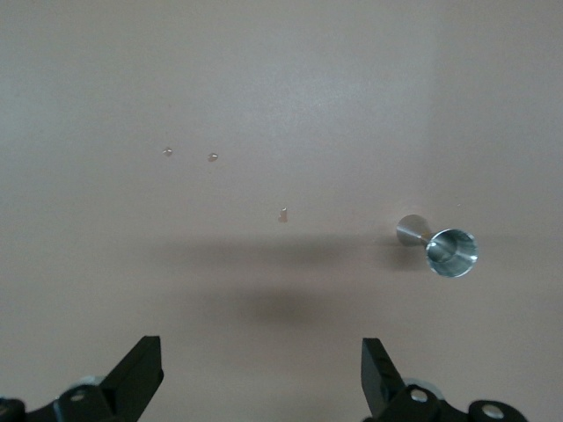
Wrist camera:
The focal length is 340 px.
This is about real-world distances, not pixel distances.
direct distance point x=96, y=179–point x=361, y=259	34.9 centimeters
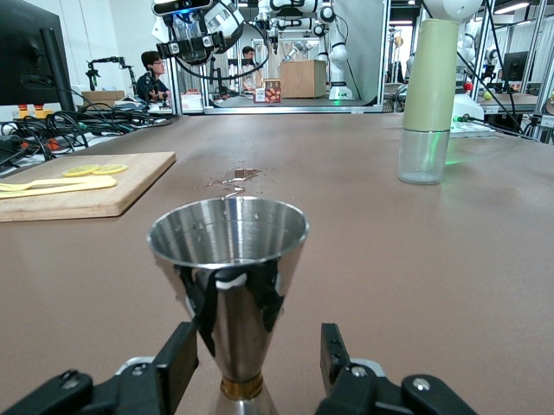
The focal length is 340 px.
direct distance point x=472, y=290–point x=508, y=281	3.9 centimeters
